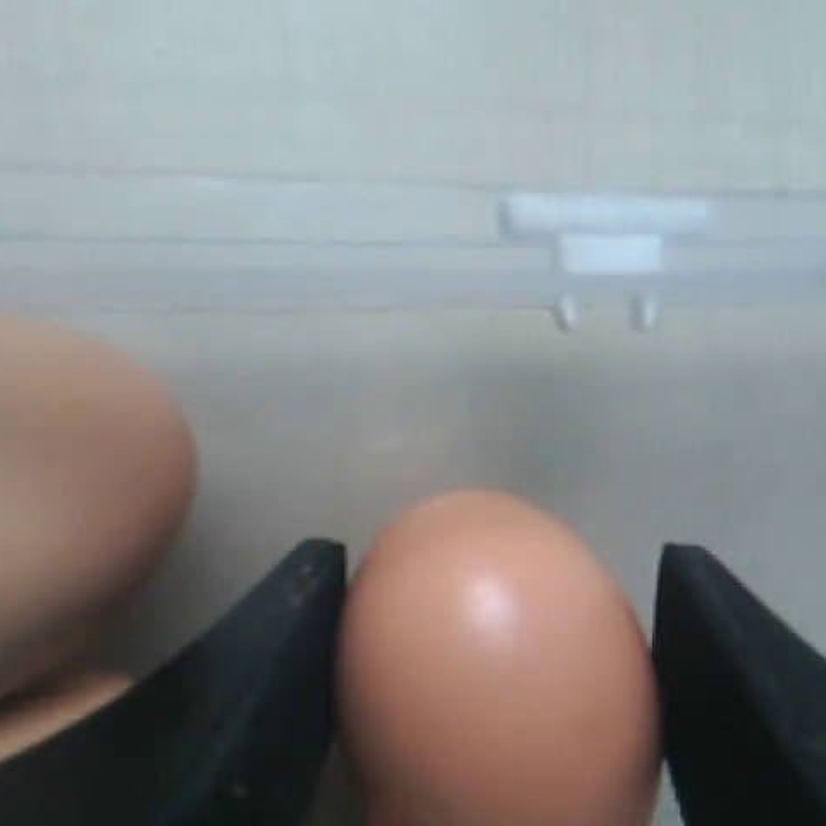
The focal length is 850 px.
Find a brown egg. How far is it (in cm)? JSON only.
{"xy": [499, 697], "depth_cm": 9.2}
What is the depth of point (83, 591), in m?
0.087
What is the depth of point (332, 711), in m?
0.106
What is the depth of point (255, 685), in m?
0.080
